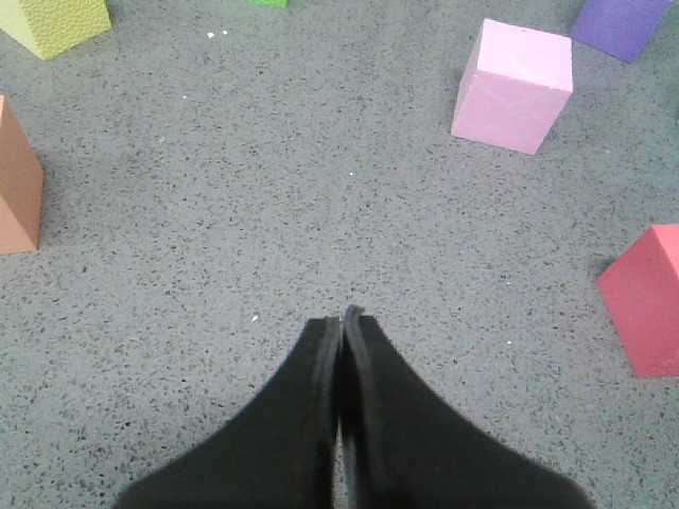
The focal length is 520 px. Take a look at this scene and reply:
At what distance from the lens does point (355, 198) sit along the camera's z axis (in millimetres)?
339

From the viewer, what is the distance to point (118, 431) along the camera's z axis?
0.245m

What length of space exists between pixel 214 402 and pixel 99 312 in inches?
3.16

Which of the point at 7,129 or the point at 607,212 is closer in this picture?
the point at 7,129

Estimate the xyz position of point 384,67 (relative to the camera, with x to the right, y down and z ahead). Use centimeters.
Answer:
(3.6, -13.2, 42.1)

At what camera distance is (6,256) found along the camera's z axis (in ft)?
0.953

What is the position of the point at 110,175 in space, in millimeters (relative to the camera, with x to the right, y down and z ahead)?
(-144, -35, 329)

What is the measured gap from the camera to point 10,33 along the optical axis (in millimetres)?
390

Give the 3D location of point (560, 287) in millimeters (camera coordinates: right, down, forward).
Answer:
(133, 34, 316)

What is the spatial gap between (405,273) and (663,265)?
0.133 metres

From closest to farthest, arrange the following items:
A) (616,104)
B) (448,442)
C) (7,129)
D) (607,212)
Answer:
(448,442), (7,129), (607,212), (616,104)

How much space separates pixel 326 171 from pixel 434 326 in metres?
0.126

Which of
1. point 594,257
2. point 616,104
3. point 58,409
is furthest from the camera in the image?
point 616,104

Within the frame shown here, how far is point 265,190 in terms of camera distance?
0.335 meters

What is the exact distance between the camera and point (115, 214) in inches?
12.33

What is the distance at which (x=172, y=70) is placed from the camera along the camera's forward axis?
1.286 ft

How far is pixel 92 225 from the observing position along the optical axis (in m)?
0.307

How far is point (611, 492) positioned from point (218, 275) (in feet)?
0.750

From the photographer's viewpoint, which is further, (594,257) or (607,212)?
(607,212)

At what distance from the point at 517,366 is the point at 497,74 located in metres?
0.181

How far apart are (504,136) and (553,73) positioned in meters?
0.052

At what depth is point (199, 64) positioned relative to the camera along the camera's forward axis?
1.309 ft

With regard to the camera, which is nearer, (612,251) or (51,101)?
(612,251)
